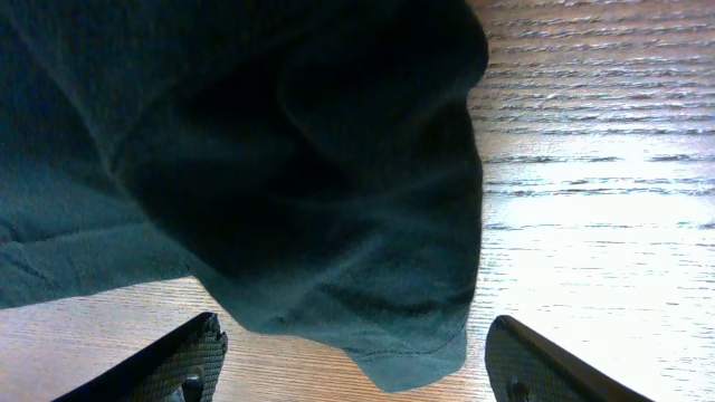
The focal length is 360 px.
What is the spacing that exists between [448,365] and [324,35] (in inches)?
4.32

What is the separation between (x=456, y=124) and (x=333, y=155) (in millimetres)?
28

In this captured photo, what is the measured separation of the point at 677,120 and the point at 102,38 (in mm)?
129

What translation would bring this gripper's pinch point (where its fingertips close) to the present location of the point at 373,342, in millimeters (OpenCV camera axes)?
(6, 8, 15)

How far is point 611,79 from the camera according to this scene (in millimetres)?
80

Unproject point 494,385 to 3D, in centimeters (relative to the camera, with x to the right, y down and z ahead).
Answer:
(3.5, 4.7, 9.1)

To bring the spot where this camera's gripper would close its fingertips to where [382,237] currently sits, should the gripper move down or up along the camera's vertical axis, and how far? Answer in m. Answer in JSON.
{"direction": "up", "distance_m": 0.026}

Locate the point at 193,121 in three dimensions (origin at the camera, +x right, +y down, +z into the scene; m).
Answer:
(-0.035, -0.017, 0.079)

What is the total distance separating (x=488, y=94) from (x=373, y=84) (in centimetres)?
3.1

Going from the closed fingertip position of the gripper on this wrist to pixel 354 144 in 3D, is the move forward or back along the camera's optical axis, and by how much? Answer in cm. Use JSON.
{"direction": "back", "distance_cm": 1.9}

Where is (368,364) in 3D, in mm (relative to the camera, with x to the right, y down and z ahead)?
(5, 56, 122)

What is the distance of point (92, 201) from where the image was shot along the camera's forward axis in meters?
0.112

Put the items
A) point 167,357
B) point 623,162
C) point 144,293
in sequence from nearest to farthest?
1. point 167,357
2. point 623,162
3. point 144,293

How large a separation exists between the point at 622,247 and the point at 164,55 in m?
0.125

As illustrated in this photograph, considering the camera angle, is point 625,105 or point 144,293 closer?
point 625,105

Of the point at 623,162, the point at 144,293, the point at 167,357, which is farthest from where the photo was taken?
the point at 144,293

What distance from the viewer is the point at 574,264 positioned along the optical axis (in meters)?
0.104

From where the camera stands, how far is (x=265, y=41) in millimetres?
75

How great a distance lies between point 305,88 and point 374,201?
2.9 cm

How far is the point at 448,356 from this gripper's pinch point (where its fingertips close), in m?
0.042

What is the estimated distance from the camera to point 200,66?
7.6 centimetres

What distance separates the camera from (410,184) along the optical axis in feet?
0.265

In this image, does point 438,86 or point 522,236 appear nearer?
point 438,86

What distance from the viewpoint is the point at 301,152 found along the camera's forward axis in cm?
8.0

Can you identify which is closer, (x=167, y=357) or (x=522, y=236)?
(x=167, y=357)

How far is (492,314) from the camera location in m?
0.119

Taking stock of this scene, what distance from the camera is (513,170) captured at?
94 mm
